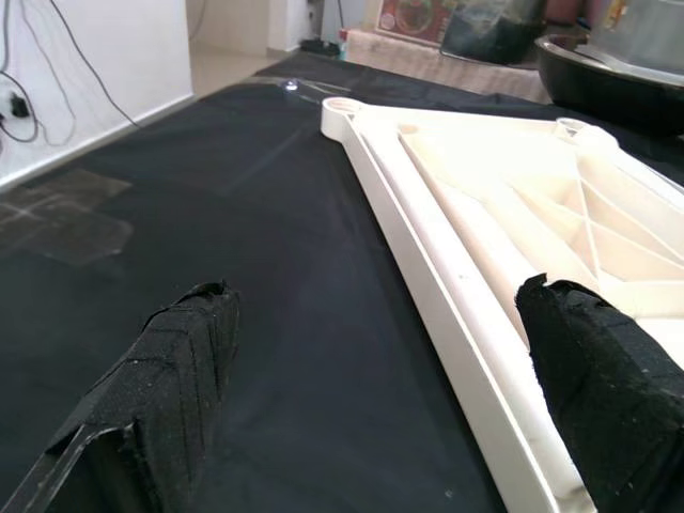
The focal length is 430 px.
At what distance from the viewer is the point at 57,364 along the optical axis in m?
0.22

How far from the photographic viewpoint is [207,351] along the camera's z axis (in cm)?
8.2

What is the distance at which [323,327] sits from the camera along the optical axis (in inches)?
10.50

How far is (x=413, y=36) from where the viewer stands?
1.04 meters

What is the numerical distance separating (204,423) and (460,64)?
1.08 meters

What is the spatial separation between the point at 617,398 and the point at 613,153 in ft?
1.56

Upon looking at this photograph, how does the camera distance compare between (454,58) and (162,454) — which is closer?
(162,454)

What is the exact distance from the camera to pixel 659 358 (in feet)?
0.23

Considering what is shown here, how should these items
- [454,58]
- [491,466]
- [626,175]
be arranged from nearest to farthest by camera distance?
[491,466]
[626,175]
[454,58]

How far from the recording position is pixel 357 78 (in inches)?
30.95

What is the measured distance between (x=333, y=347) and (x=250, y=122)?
0.36 meters

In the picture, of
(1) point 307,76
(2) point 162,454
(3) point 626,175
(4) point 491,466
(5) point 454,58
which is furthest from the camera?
(5) point 454,58

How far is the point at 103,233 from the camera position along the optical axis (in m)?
0.31

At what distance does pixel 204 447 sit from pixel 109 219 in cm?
29.3

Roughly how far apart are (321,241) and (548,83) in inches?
25.20

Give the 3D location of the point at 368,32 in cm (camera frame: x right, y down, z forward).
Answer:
(6.1, -54.1, 106.9)

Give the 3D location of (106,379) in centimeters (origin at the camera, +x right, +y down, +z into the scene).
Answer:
(-3.6, 1.9, 6.5)

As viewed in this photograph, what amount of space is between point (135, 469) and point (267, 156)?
418 mm

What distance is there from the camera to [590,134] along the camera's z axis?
0.49 metres

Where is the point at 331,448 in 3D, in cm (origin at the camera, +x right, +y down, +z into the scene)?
(-0.6, 9.3, 20.6)

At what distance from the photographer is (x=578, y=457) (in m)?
0.08

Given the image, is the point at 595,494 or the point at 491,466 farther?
the point at 491,466
